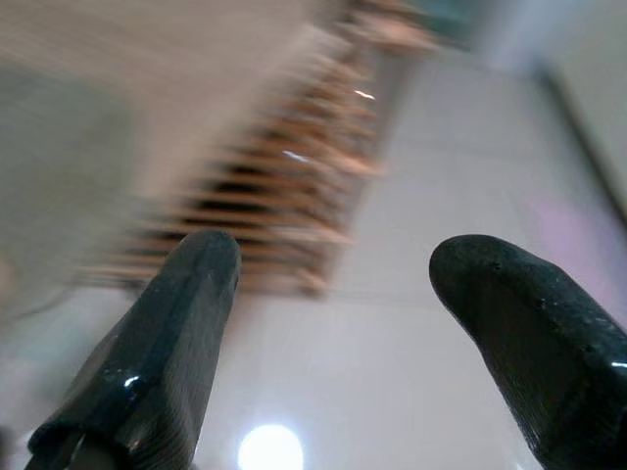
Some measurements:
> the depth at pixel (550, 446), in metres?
About 0.065 metres.
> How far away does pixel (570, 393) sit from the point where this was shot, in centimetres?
About 6.0 centimetres.
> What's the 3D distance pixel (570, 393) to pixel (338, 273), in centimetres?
About 82.5 centimetres.
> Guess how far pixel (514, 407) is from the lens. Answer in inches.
About 2.9 inches.
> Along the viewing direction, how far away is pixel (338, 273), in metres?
About 0.882 metres.
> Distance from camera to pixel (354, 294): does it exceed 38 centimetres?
Yep.
